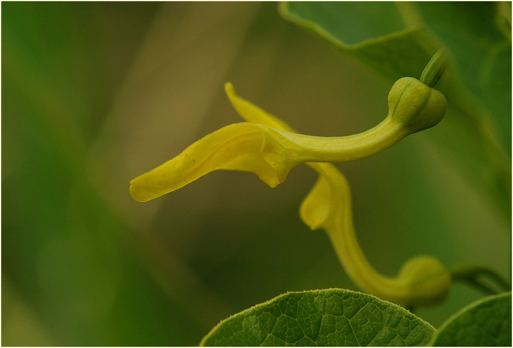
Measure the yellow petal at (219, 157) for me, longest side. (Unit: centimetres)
roughly 1.5 cm

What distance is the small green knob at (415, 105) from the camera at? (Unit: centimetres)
roughly 7.9 cm

